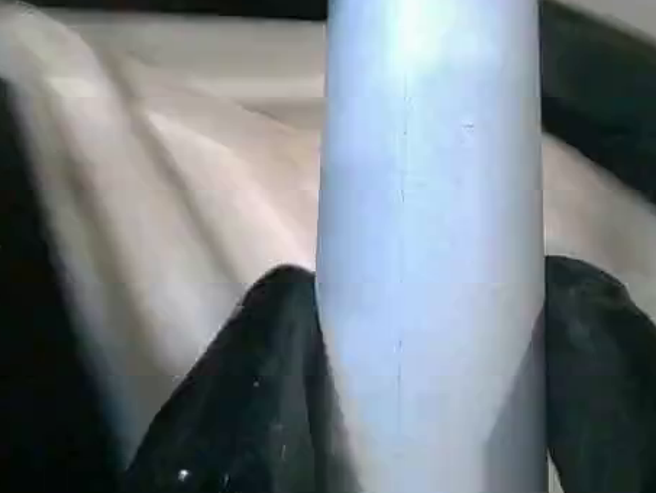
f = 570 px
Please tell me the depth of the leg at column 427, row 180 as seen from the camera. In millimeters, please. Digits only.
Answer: 88
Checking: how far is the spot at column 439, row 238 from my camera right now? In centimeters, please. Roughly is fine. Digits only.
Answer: 9
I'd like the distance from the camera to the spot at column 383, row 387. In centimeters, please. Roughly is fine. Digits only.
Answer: 8
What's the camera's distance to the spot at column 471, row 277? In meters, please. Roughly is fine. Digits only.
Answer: 0.08
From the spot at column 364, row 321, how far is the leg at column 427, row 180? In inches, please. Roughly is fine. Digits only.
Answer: 1
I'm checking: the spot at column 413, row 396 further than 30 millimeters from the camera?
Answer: Yes.
